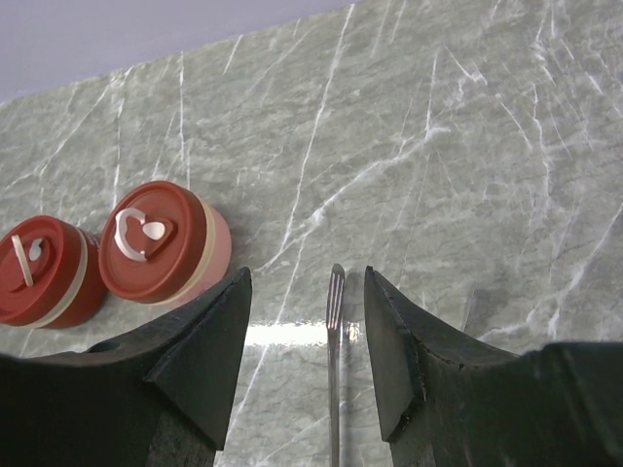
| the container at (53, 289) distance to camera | 37cm |
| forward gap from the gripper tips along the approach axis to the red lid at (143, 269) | 11cm |
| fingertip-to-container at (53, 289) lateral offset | left: 25cm |
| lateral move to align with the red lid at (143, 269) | left: 15cm |
